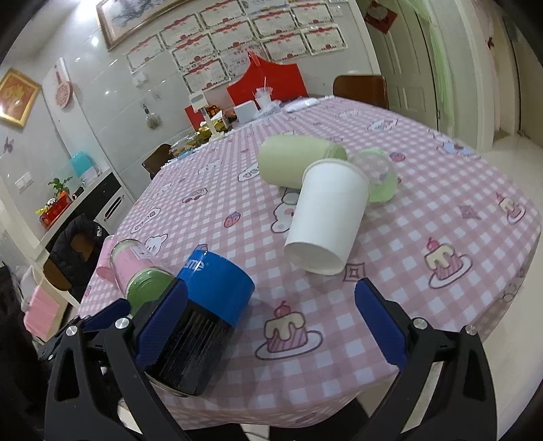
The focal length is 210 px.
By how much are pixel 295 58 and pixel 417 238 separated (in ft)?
4.46

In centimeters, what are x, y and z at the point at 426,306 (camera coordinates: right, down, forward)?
(12.1, 6.5, 11.8)

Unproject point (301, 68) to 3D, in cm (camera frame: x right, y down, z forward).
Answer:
(20.2, -98.7, 107.0)

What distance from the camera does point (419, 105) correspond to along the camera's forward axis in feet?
4.99

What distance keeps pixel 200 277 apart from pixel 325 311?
10.1cm

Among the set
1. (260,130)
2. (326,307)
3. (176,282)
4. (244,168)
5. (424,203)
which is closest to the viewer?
(176,282)

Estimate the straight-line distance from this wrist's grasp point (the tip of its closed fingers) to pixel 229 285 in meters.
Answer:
0.04

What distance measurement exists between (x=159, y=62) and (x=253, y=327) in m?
1.51

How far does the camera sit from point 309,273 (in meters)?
0.19

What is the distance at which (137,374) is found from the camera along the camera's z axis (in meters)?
0.04

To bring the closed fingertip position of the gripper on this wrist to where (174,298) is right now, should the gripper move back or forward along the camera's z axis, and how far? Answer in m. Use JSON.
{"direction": "back", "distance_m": 0.036}

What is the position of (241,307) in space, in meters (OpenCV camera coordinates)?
(-0.022, 0.066, 0.152)

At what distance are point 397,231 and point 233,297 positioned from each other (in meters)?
0.17

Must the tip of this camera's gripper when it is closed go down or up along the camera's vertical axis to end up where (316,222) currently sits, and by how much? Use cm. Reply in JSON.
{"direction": "up", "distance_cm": 3.7}

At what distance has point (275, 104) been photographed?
79.0cm

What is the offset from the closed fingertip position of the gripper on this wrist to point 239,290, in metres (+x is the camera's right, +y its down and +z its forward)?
(-0.024, 0.014, 0.021)

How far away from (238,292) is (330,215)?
0.298 feet

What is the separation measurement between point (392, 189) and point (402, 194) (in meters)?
0.03

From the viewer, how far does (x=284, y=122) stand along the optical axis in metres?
0.64

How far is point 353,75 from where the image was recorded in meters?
0.74

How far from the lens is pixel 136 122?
112.0 centimetres

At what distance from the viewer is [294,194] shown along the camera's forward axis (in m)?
0.29

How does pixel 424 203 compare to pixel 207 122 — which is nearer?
pixel 424 203

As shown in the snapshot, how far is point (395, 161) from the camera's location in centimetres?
26.7

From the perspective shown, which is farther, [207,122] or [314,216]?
[207,122]

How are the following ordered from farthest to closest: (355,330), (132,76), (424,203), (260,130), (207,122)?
1. (132,76)
2. (207,122)
3. (260,130)
4. (424,203)
5. (355,330)

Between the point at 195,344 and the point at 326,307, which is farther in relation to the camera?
the point at 326,307
